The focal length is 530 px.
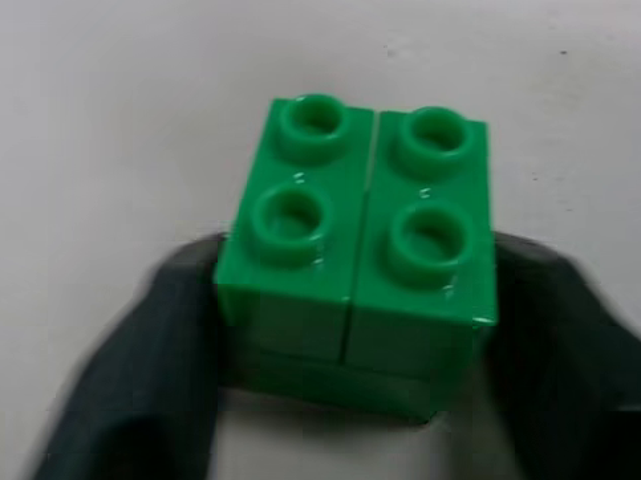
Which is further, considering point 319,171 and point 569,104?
point 569,104

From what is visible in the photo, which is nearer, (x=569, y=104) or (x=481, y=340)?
(x=481, y=340)

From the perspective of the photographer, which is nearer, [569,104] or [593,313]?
[593,313]

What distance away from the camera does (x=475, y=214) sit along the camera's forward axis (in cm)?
7.4

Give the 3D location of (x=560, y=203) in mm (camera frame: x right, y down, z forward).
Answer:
(50, -8, 109)

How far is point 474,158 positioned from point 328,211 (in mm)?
27

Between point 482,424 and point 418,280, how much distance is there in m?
0.033

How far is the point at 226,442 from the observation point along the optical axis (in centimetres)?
8.3

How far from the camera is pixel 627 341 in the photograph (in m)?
0.070

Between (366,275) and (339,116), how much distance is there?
2.8 centimetres

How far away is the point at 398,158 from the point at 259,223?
0.078 feet

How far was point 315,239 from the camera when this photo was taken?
2.68 inches

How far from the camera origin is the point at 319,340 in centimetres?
7.5

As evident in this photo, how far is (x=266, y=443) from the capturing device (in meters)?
0.084

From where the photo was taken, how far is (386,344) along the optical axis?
0.243 ft

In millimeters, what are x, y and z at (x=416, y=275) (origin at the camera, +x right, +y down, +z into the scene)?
(12, 4, 68)

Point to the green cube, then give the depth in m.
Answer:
[366,245], 0.072 m

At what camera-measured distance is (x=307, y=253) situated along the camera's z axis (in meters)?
0.069
